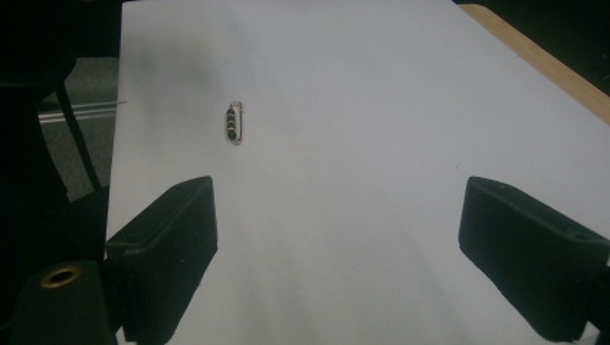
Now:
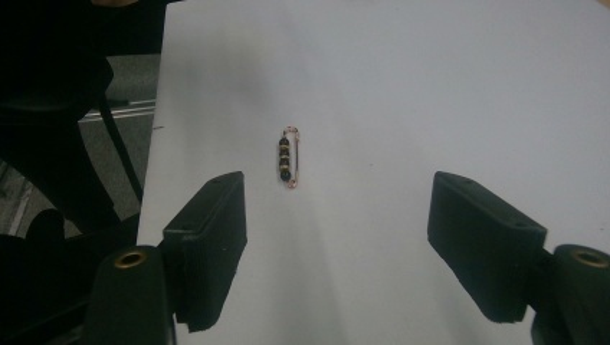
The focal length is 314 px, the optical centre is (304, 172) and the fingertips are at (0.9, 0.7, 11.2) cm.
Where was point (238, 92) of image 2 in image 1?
[190, 77]
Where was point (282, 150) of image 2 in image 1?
[229, 117]
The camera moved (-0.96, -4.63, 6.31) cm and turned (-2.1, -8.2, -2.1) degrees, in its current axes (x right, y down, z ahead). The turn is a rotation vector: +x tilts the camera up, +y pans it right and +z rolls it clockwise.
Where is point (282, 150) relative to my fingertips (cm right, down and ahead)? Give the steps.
In image 1: (229, 117)
Lens distortion: small
With the camera's turn undone = (229, 117) rotated by (2.1, 8.2, 2.1) degrees = (277, 105)
Parallax in y = 105 − 150 = -45 px
Pixels from centre = 105 − 172 = -67 px
Depth = (focal length × move down − pixels from centre × move ahead) / parallax = (314 × (-4.63) − (-67) × 6.31) / (-45) = (-1453.82 − (-422.77)) / (-45) = -1031.05 / (-45) = 22.9 cm
Right of the camera = (x − centre x) × depth / focal length = (282 − 304) × 22.9 / 314 = -1.6 cm
Down from the camera = (y − centre y) × depth / focal length = (150 − 172) × 22.9 / 314 = -1.6 cm
From the fingertips = (right, down, depth) − fingertips = (-1.6, -1.6, 22.9) − (0.9, 0.7, 11.2) = (-2.5, -2.3, 11.7) cm
Between the fingers? no
